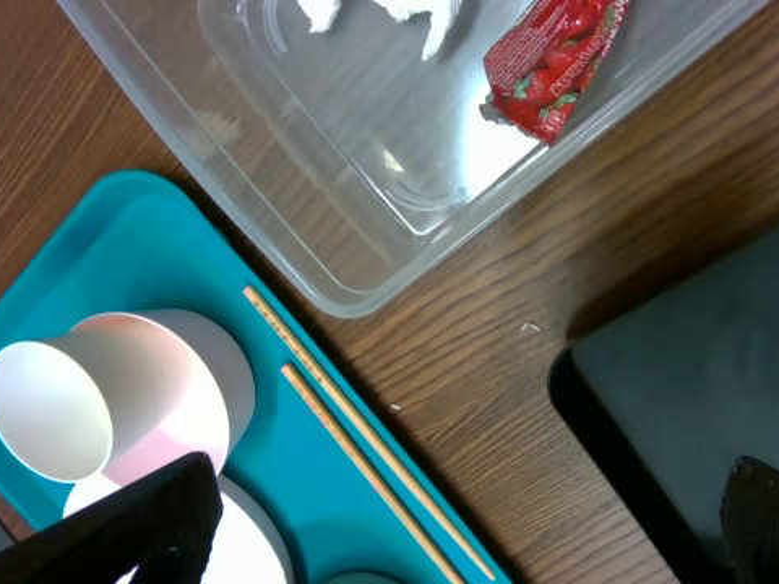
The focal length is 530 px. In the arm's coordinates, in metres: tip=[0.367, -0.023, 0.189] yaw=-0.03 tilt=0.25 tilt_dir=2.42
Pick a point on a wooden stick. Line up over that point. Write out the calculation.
Wooden stick: at (344, 404)
Where the gripper would land: (541, 258)
Offset right in the picture ≈ -0.116 m
Offset up in the picture ≈ -0.096 m
Picture right, in the arm's axes = (cos(yaw), sin(yaw)) = (cos(-0.03), sin(-0.03)) = (1.000, -0.030)
Picture up, in the arm's axes = (-sin(yaw), cos(yaw)) = (0.030, 1.000)
Move = offset right × picture right + offset up × picture up = -0.116 × (1.000, -0.030) + (-0.096) × (0.030, 1.000) = (-0.119, -0.093) m
New position = tip + move = (0.367, -0.023) + (-0.119, -0.093) = (0.248, -0.116) m
Distance to move = √((-0.119)² + (-0.093)²) = 0.151 m
Lined up before the move (within 0.02 m)? 0.151 ≥ 0.02, so no
